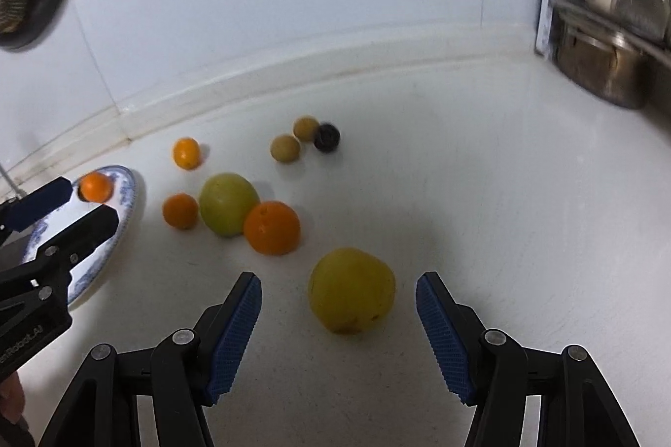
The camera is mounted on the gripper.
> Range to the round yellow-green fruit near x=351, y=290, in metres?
0.145 metres
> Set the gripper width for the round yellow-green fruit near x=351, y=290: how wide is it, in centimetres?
4.7 centimetres
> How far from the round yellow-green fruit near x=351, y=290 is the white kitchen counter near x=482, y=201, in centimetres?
14.3 centimetres
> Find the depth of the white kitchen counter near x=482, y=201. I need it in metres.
0.227 metres
